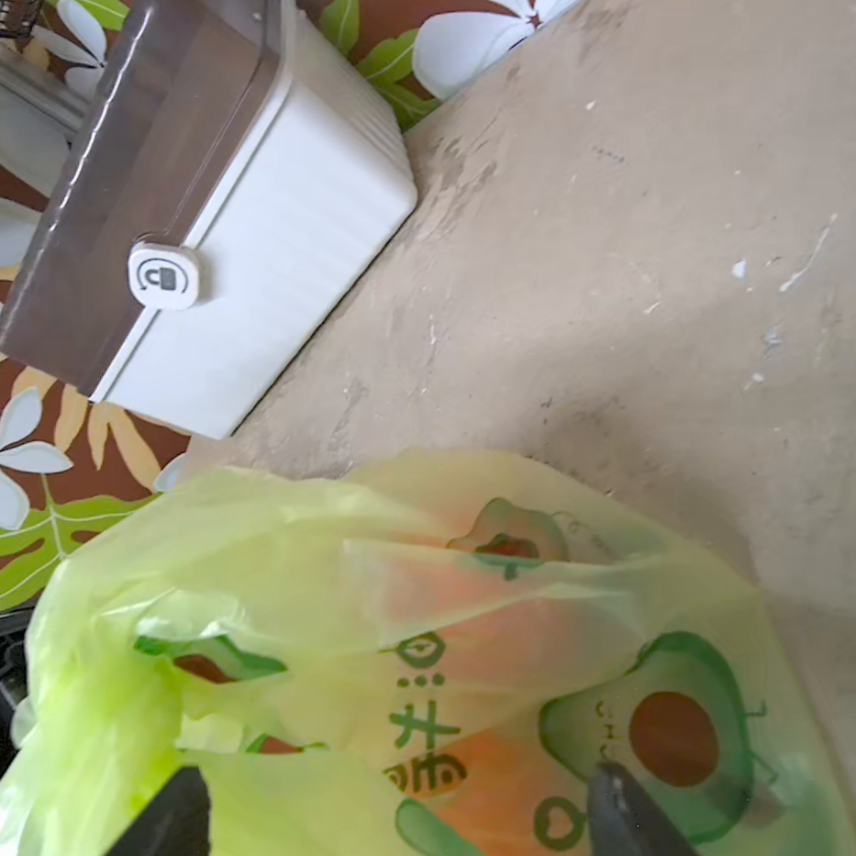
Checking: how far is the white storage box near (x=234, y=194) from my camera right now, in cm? 43.8 centimetres
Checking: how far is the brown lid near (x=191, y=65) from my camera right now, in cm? 38.3 centimetres
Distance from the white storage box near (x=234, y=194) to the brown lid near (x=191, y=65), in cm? 7.8 centimetres
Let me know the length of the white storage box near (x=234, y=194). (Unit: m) 0.331 metres
